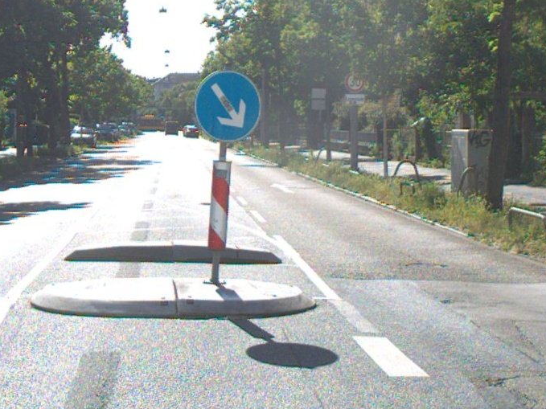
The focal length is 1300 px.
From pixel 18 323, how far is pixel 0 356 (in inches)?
62.3

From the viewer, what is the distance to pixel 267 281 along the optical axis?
42.9 feet

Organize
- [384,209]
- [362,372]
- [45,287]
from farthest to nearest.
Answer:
[384,209], [45,287], [362,372]

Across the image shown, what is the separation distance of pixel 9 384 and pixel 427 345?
318 cm

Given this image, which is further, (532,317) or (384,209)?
(384,209)

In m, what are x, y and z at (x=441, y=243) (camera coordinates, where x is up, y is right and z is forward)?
(-0.52, 2.36, 18.70)

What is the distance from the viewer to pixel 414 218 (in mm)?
24063

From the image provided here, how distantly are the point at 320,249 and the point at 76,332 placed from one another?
26.2 feet

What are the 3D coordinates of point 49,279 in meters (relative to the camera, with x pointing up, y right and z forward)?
(-0.72, -2.25, 13.00)

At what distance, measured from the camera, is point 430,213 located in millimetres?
24040

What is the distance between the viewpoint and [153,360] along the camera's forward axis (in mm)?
8629

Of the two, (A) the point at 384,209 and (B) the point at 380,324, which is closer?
(B) the point at 380,324

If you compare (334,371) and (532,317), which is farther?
(532,317)

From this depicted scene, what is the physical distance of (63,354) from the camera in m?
8.77

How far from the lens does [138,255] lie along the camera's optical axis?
1503cm

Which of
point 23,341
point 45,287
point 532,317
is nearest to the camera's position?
point 23,341

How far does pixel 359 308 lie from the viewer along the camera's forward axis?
1115 centimetres

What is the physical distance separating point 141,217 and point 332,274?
8.68 metres

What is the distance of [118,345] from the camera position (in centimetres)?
910

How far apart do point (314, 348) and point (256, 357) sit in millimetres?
570

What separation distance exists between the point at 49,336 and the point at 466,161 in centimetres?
1661

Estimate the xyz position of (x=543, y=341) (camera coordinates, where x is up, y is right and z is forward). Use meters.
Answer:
(-0.92, 1.92, 9.62)

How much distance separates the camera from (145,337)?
946cm
